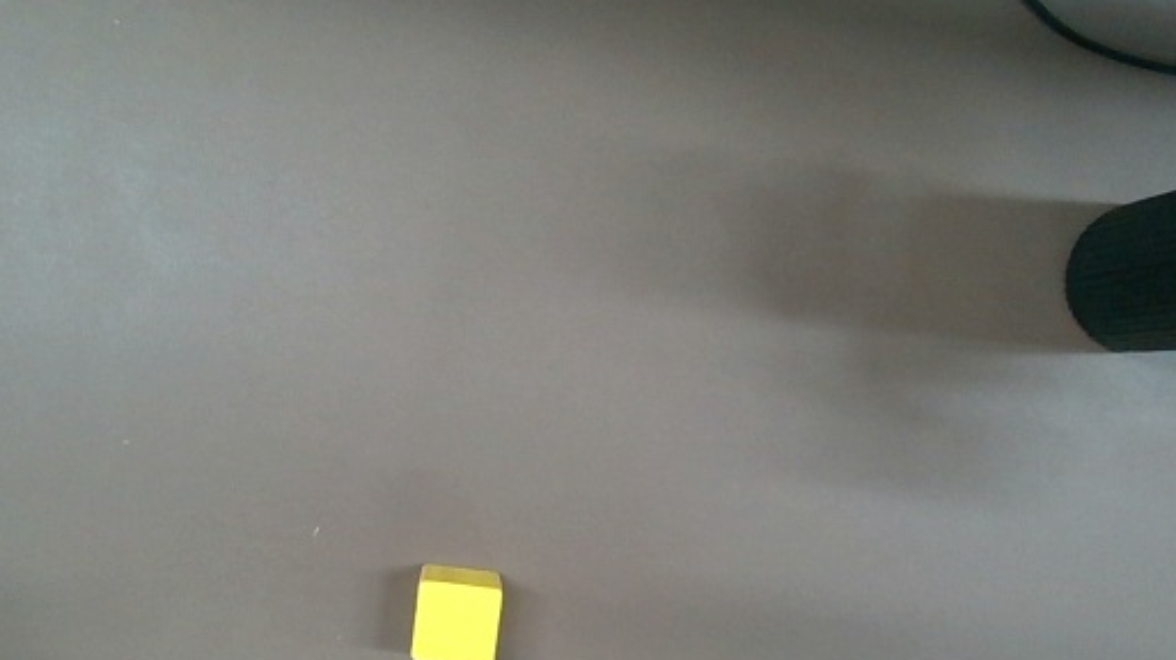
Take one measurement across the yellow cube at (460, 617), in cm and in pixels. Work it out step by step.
True size ≈ 5.3 cm
Opposite edges: (413, 612), (501, 622)
Apparent size = √((501 - 413)² + (622 - 612)²) = 89 px
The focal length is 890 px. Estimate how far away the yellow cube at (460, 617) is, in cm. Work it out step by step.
Distance from the camera = focal length × true size / apparent size = 890 × 5.3 / 89 = 53.0 cm
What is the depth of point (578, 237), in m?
0.555
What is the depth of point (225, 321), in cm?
55.2
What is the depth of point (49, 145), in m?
0.536
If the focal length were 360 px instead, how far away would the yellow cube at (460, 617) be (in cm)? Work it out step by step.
Distance from the camera = focal length × true size / apparent size = 360 × 5.3 / 89 = 21.4 cm
